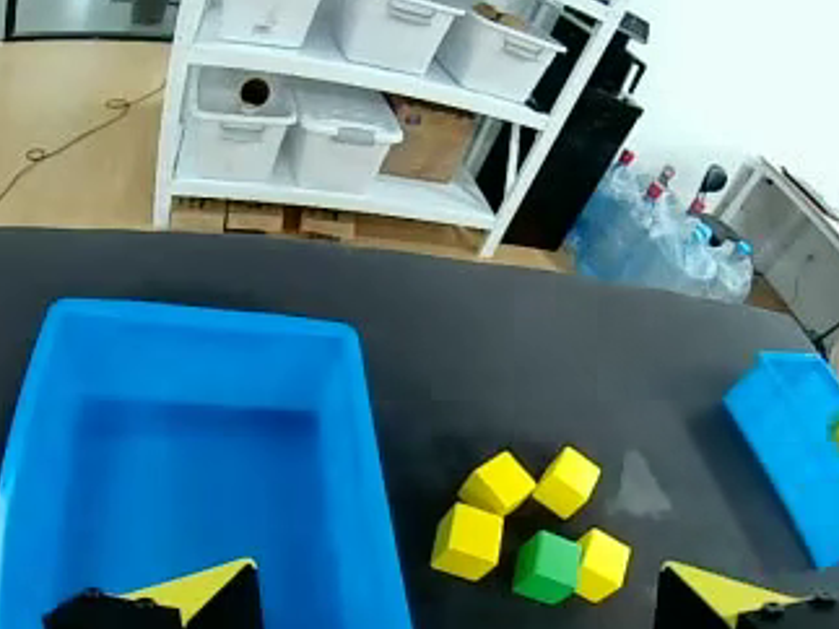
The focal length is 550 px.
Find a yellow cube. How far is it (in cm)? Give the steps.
Location: (468, 534)
Endpoints: (436, 532), (500, 553)
Apparent size = sqrt((500 - 436)**2 + (553 - 532)**2) = 67 px
Real size ~ 3.7 cm
Depth = focal length * real size / apparent size = 550 * 3.7 / 67 = 30.4 cm
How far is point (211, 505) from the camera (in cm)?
26.7
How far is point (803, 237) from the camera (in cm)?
254.0
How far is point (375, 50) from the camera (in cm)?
126.6
